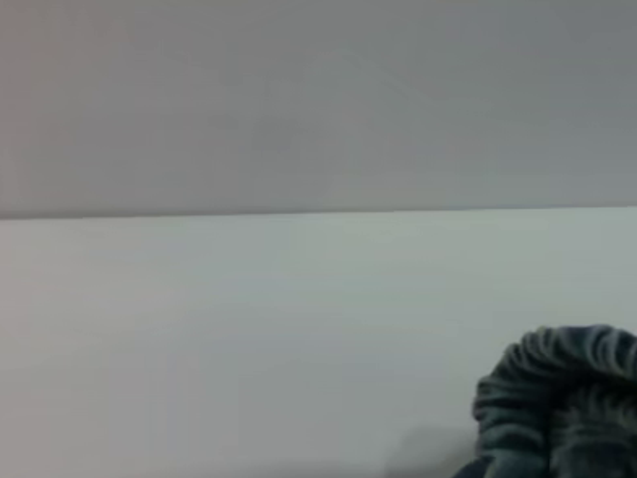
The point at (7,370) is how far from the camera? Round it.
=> It's 29 centimetres away.
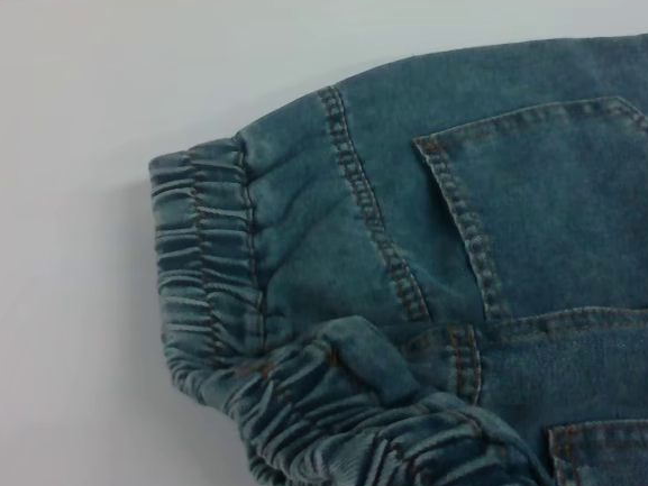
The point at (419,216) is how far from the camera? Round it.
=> It's 32 centimetres away.
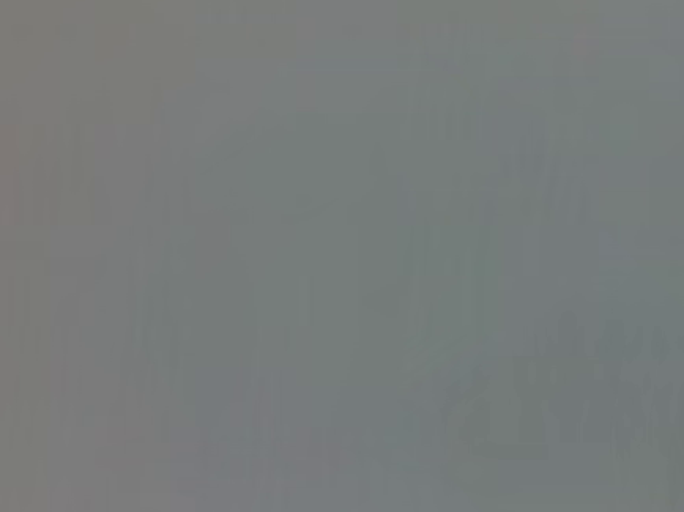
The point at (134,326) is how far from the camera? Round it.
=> It's 35 centimetres away.
